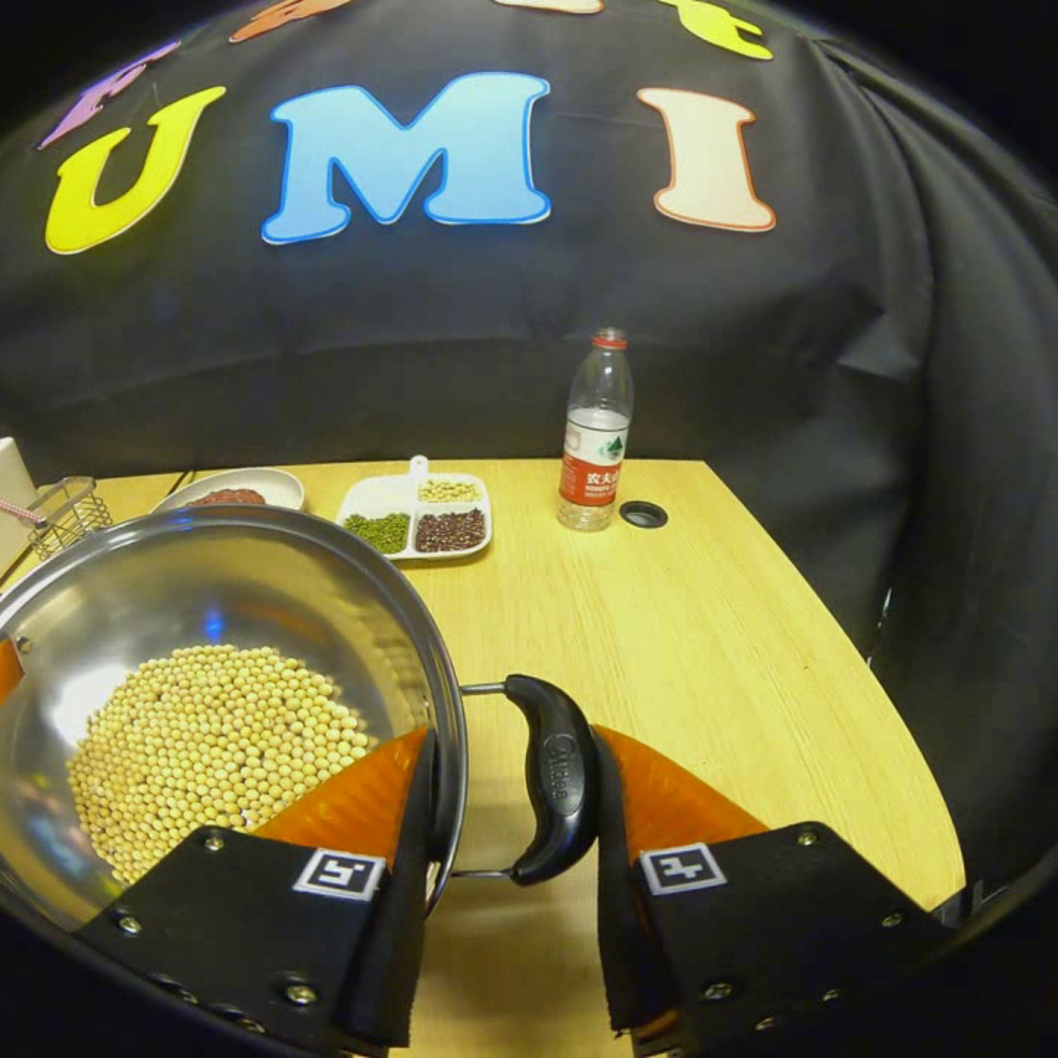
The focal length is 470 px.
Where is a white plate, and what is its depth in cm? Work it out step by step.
Position in the image: (384, 494)
Edge pixels: (339, 510), (489, 505)
Apparent size = √((489 − 339)² + (510 − 505)²) = 150 px
Physical size ≈ 16.7 cm
Distance from the camera = focal length × physical size ÷ apparent size = 470 × 16.7 ÷ 150 = 52.3 cm
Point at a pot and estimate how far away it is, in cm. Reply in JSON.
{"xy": [240, 575], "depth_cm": 22.0}
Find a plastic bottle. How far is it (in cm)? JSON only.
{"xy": [598, 387], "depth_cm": 40.6}
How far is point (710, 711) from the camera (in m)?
0.294
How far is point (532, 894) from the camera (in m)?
0.185
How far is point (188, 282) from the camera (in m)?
0.440
